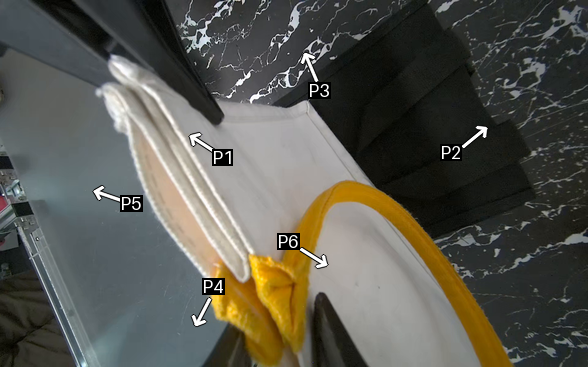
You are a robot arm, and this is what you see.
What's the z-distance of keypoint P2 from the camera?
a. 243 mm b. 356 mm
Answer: a
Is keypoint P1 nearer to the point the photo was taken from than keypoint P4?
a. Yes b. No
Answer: a
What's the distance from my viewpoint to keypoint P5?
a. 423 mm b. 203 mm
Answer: a
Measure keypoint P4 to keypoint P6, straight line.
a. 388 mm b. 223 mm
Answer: a
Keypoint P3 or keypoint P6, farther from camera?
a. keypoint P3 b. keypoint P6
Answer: a
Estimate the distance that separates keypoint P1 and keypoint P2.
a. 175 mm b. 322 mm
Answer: b
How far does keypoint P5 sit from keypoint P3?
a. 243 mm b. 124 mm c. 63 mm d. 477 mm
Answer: d
